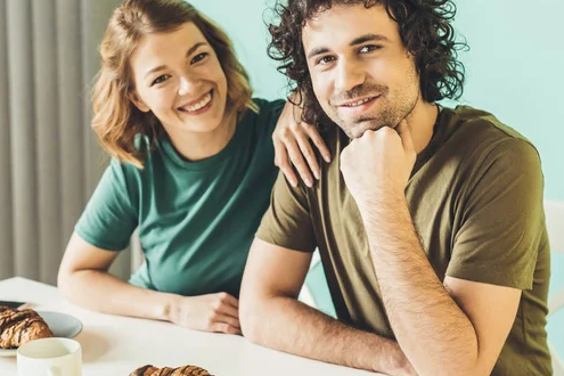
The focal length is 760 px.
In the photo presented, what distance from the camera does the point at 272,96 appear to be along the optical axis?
2834mm

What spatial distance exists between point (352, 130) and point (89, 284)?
71 centimetres

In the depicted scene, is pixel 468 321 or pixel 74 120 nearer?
pixel 468 321

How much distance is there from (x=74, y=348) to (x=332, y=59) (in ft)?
2.37

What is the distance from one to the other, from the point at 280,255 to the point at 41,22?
4.95 ft

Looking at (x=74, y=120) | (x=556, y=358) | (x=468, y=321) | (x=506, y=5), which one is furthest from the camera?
(x=74, y=120)

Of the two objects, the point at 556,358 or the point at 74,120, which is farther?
the point at 74,120

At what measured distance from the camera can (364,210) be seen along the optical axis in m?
1.37

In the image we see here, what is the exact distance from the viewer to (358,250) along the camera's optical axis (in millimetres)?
1531

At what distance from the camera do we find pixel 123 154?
74.4 inches

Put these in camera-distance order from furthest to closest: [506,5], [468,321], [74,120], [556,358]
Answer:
[74,120]
[506,5]
[556,358]
[468,321]

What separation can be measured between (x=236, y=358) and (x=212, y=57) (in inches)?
31.9

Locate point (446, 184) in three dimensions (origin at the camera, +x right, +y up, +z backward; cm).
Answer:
(30, 1, -140)

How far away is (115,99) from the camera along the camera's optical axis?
1927 mm

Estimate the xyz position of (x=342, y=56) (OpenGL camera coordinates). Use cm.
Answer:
(11, 25, -142)

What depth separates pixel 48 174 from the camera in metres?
2.70

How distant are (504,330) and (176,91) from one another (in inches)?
37.0

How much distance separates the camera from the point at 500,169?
1.34 meters

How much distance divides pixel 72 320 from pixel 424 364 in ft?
2.27

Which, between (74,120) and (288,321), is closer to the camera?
(288,321)

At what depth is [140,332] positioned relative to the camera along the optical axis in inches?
58.6

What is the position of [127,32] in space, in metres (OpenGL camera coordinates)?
(-0.38, 0.38, -1.84)

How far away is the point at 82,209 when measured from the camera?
111 inches
